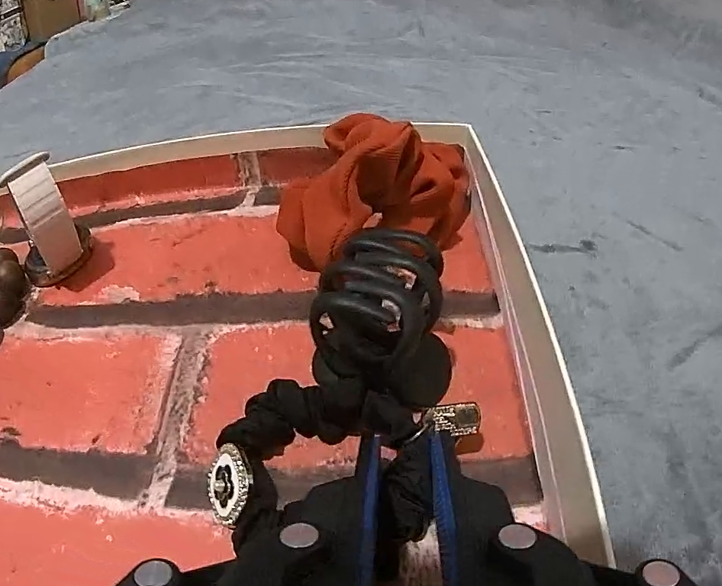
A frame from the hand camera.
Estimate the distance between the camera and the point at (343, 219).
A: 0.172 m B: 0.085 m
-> A: 0.172 m
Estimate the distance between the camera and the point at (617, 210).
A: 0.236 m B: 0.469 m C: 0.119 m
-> A: 0.236 m
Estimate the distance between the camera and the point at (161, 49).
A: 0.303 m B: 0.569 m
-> B: 0.569 m
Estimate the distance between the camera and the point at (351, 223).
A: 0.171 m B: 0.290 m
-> A: 0.171 m
